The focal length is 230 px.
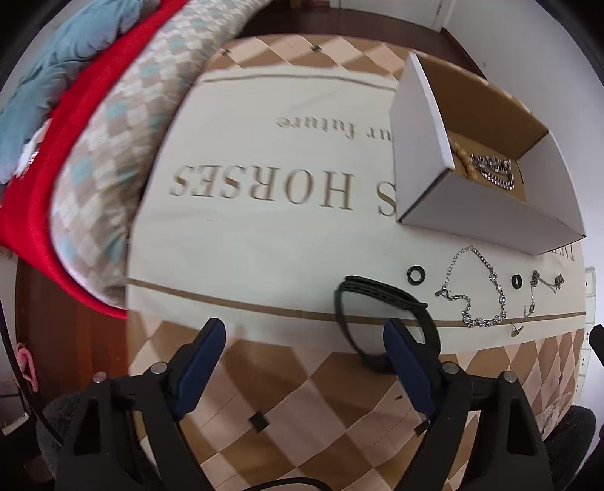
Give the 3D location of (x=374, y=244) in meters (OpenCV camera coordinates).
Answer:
(0.048, -0.008, 0.153)

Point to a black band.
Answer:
(377, 320)

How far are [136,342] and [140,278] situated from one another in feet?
0.170

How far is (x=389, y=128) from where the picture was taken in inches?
6.89

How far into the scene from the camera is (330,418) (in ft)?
0.421

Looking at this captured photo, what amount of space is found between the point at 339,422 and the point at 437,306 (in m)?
0.106

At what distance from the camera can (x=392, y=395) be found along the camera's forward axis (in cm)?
13.1

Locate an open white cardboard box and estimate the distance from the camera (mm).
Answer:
[419,125], 112 mm

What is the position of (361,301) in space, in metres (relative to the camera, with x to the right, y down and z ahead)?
(0.037, 0.029, 0.145)

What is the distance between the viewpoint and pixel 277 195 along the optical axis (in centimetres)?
16.1

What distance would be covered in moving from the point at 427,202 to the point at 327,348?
10.8 centimetres

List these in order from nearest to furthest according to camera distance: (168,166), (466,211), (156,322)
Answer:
(466,211) < (156,322) < (168,166)

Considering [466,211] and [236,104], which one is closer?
[466,211]

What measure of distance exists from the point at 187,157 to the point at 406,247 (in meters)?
0.192

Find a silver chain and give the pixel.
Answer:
[494,172]

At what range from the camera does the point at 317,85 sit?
0.611ft

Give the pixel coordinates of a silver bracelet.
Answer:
(476,295)

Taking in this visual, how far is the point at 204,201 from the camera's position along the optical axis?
6.33 inches

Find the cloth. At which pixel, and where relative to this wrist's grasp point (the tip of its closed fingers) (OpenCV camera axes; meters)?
[264, 181], offset (-0.029, -0.090, 0.033)

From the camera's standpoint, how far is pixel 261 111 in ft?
0.588

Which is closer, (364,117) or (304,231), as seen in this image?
(304,231)

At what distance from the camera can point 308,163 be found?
166 mm
